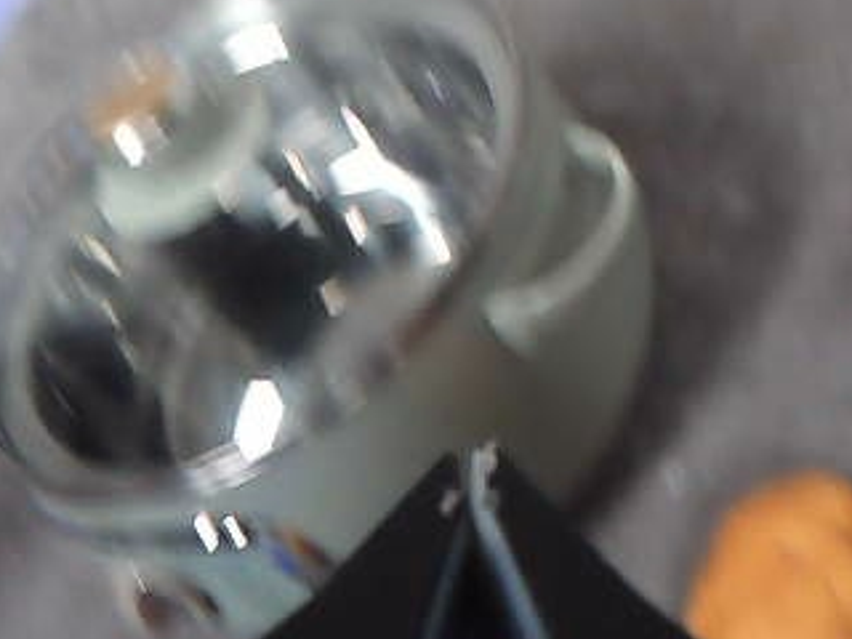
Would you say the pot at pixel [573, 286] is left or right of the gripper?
right
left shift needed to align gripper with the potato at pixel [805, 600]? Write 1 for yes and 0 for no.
0
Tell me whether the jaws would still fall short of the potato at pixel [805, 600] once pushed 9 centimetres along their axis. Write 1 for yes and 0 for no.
1
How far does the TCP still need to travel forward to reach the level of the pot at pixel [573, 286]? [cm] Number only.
21.6
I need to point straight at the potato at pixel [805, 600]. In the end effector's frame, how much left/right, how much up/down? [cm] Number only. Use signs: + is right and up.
(9.5, -14.3)
